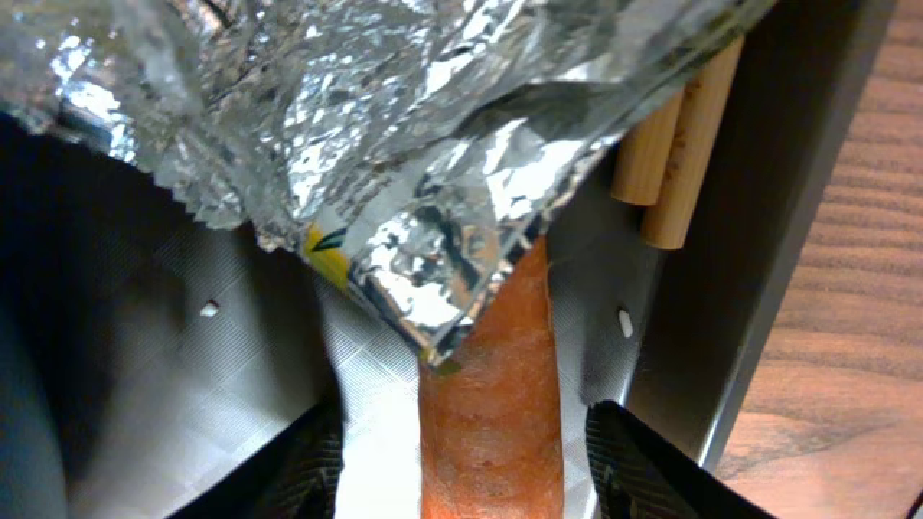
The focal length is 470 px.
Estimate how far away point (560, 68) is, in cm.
4.6
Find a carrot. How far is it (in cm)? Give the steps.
Pixel: (488, 404)
Edges: (419, 381), (555, 379)
Size in pixels = √((555 − 419)² + (381 − 379)²) = 136 px
Actual size ≈ 2.2 cm
Depth = focal length × actual size ÷ size in pixels = 470 × 2.2 ÷ 136 = 7.6 cm
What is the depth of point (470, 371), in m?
0.069
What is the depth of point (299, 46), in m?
0.061
